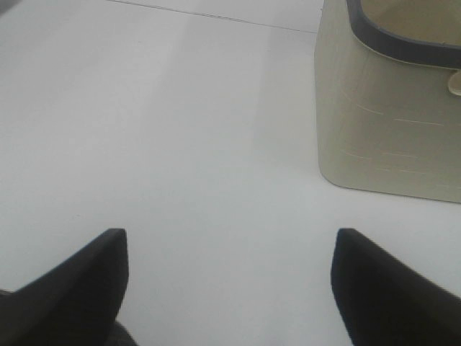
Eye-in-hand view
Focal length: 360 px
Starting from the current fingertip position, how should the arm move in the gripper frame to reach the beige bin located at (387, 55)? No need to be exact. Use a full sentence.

The end effector reaches the beige bin with its fingertips after moving 13cm to the right, 5cm up and 20cm forward.

